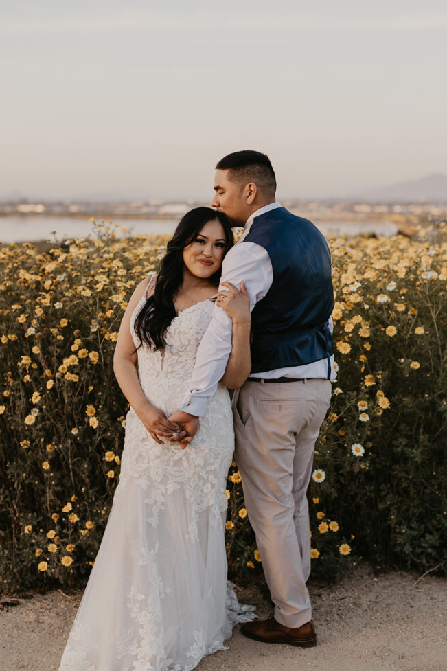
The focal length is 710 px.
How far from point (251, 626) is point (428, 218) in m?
4.97

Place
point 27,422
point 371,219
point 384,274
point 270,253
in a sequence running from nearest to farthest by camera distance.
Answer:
point 270,253 → point 27,422 → point 384,274 → point 371,219

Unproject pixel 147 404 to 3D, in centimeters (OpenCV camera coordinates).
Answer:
(-33, 30, 312)

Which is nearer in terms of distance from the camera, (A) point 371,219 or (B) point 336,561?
(B) point 336,561

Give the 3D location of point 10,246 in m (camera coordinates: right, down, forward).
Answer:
(-1.68, -0.70, 5.56)

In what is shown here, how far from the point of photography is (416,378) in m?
4.06

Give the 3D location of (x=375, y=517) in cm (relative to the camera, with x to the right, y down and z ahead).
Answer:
(90, 108, 417)

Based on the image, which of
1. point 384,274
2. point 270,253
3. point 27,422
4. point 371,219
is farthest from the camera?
point 371,219

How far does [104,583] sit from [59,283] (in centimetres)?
188

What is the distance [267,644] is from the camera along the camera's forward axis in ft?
11.1

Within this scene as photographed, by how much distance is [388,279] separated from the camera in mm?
4572

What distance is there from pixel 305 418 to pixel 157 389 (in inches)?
27.0

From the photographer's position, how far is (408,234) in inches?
537

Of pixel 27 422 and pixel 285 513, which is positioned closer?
pixel 285 513

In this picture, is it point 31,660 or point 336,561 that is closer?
point 31,660

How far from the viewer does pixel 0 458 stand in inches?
168

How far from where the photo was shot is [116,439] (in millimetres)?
3958

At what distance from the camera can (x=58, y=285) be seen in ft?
14.1

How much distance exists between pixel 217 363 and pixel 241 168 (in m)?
0.91

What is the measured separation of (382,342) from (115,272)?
179 cm

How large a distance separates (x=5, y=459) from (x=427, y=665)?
2.60 meters

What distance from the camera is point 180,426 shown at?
3089 millimetres

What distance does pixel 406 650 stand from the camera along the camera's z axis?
11.0 ft
